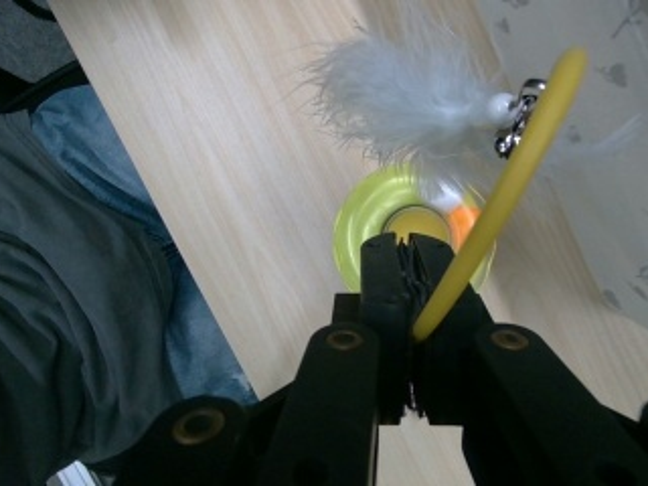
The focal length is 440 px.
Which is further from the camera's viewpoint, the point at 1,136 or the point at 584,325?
the point at 1,136

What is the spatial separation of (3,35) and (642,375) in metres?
1.39

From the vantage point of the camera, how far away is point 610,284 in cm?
32.0

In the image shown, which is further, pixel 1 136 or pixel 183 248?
pixel 1 136

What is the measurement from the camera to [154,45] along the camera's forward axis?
389 mm

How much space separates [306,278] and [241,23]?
0.22 meters

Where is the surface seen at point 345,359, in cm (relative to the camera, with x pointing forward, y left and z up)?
(6.9, -0.3, -1.8)

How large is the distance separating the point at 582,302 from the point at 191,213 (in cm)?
34.8

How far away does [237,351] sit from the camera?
1.349ft

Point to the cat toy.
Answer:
(412,229)

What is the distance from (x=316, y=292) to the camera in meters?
0.39

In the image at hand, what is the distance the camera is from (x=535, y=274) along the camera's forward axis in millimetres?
359

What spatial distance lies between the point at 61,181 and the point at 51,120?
0.06m

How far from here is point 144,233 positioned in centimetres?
44.8

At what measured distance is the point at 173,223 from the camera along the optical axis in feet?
1.33

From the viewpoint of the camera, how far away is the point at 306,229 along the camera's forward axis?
387 millimetres

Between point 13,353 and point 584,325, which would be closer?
point 584,325

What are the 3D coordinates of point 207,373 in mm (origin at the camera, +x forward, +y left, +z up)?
(464, 118, -134)
